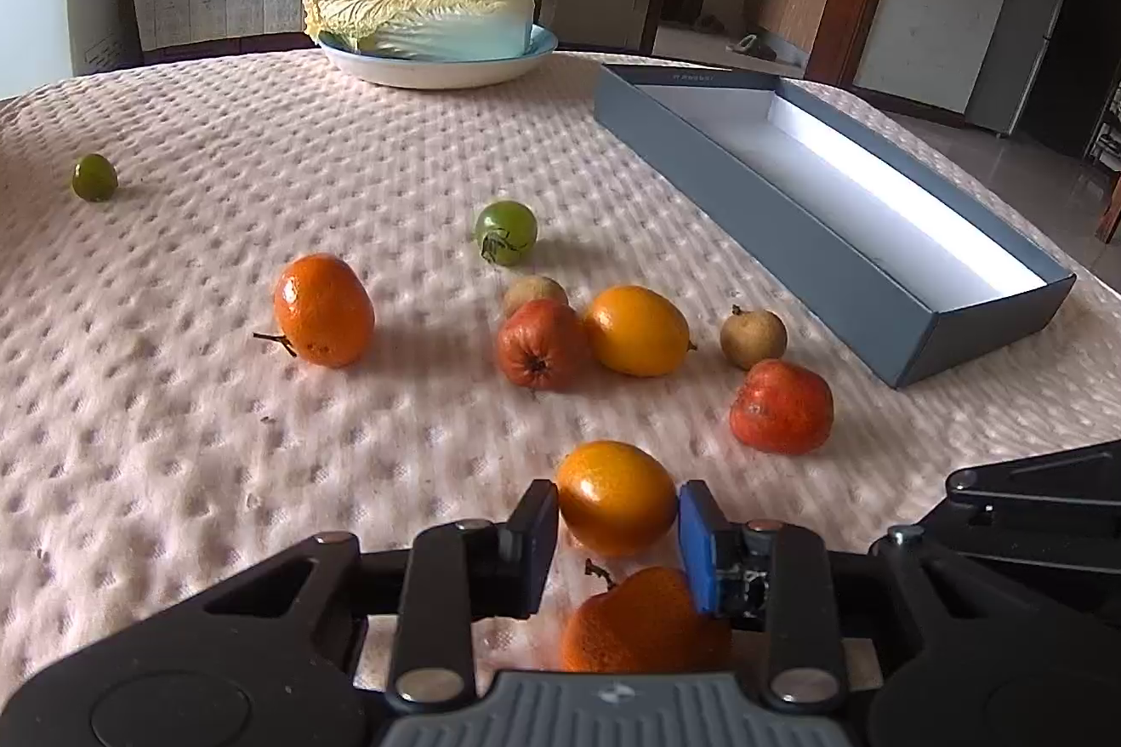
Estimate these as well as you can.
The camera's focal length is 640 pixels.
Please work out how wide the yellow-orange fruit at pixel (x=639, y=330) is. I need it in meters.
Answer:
0.037
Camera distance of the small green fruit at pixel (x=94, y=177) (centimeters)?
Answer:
25.6
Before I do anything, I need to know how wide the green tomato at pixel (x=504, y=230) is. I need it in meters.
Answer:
0.028
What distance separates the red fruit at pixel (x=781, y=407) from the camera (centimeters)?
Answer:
20.4
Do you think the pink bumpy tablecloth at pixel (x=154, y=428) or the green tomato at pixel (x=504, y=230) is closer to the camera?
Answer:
pink bumpy tablecloth
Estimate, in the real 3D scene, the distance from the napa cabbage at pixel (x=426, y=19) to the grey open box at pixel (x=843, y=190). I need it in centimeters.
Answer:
34.2
